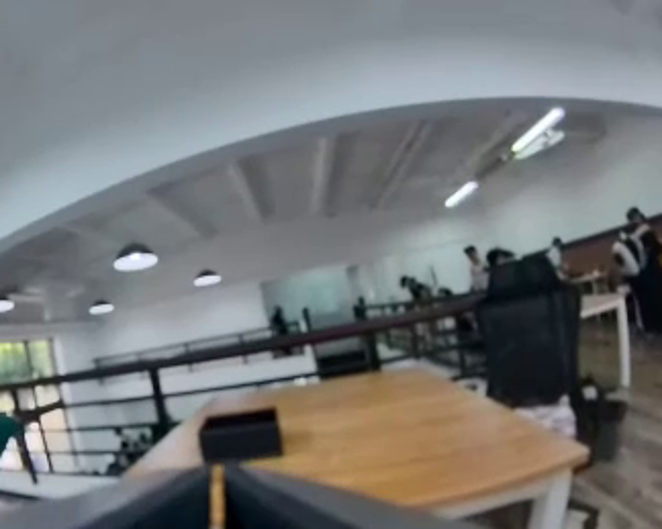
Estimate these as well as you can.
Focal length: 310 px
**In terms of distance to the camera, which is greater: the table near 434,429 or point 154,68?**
Point 154,68

